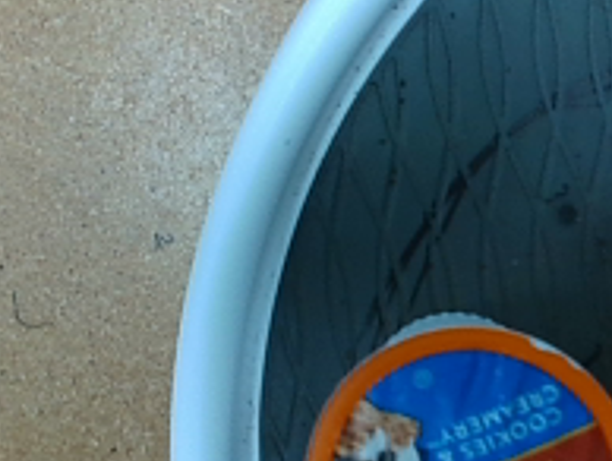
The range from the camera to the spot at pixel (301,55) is 17 centimetres.
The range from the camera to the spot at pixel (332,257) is 19 centimetres.
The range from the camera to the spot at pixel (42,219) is 38 centimetres.
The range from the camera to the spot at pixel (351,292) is 19 centimetres.
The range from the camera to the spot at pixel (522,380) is 14 centimetres.
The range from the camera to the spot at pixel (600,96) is 18 centimetres.
